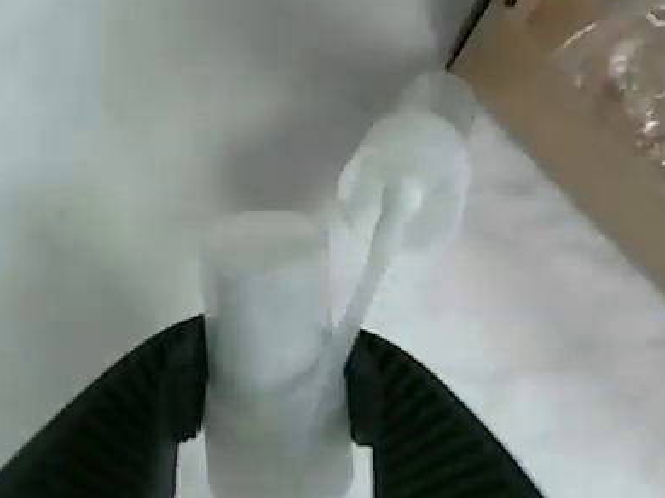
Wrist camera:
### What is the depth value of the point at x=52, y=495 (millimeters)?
Close to 91 mm.

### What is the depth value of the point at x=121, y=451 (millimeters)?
Close to 102 mm.

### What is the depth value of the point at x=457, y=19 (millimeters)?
Close to 194 mm.

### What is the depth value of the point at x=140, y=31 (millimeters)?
Close to 189 mm.

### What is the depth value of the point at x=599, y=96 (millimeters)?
Close to 190 mm.

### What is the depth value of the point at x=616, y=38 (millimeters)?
Close to 191 mm.

